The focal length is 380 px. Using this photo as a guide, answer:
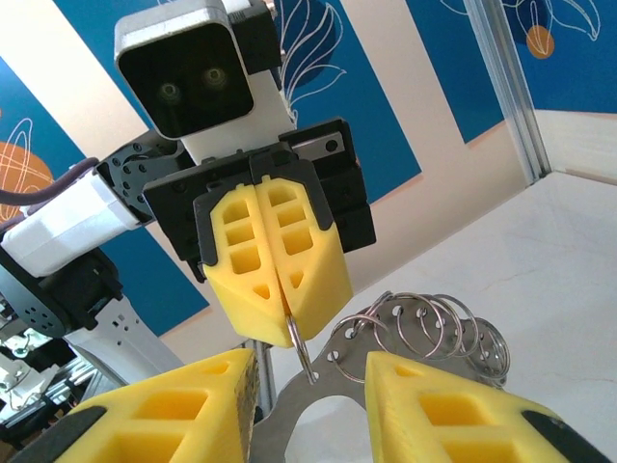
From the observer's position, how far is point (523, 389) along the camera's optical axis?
0.458m

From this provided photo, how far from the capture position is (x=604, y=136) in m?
0.643

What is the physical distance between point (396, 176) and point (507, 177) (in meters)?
0.266

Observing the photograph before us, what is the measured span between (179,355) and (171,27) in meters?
0.840

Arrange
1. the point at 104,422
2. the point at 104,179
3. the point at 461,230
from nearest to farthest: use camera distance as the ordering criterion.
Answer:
the point at 104,422 → the point at 104,179 → the point at 461,230

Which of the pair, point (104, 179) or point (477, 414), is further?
point (104, 179)

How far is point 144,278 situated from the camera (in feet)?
2.554

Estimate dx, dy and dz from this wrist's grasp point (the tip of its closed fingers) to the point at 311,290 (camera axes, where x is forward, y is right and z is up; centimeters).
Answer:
(3.1, 0.0, 1.4)

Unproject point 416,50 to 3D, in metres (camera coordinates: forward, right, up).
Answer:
(0.720, 0.211, 0.346)

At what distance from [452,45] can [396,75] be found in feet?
0.404

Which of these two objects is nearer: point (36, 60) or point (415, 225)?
point (36, 60)

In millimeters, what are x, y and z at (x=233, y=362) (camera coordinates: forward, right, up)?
(82, -16, -28)

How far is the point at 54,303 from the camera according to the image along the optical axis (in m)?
0.392

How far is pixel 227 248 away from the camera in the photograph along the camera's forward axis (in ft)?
0.455

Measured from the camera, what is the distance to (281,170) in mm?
159

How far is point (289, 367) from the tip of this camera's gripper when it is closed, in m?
0.664

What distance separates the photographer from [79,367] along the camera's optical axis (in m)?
1.200

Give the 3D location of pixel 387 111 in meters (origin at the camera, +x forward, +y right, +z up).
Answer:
(0.749, 0.159, 0.238)

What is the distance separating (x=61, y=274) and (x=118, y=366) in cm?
12.9

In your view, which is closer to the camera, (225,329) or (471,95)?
(471,95)

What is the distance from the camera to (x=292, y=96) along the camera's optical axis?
709 millimetres

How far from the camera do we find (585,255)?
57.1cm

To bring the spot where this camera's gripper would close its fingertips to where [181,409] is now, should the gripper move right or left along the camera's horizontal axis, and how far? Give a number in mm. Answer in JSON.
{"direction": "left", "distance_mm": 26}

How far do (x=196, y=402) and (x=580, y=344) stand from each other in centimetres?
54.6

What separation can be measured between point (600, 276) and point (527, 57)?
1.392ft

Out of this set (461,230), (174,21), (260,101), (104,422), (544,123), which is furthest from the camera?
(461,230)

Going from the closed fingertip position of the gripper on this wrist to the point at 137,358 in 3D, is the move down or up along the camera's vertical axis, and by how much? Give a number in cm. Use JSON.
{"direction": "down", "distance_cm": 12.0}
